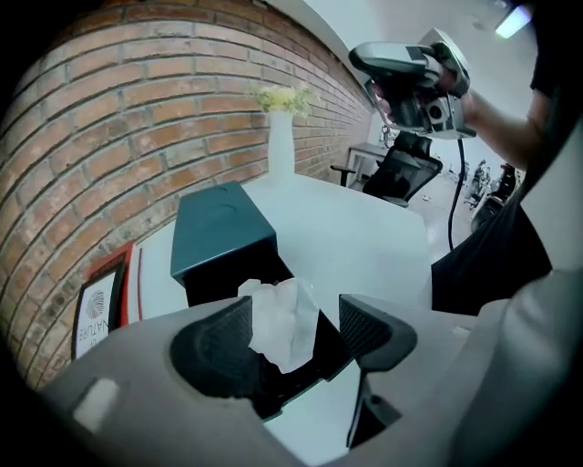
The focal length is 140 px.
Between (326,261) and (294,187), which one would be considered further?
(294,187)

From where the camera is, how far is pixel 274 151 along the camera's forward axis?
0.405 metres

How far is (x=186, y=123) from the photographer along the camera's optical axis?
0.795 ft

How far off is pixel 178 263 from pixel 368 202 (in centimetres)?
48.8

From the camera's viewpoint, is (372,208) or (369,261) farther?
(372,208)

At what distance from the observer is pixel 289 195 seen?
0.422 m

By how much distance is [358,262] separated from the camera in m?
0.240

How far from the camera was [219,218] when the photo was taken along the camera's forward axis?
0.216m

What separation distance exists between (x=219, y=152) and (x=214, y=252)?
0.355m

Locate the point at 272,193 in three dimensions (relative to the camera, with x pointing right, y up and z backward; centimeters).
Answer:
(-6.5, 11.8, -42.9)

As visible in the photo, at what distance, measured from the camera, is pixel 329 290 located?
0.657ft

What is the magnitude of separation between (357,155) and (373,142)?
1.158 metres

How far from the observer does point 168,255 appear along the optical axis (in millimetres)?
234

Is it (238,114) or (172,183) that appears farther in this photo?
(238,114)

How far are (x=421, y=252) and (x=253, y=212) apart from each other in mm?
376

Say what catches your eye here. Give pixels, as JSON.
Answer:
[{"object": "crumpled white paper", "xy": [280, 318]}]

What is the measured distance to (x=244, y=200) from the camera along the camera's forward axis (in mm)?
261

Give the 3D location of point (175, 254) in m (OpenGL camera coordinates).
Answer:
(-0.162, -0.032, -0.154)
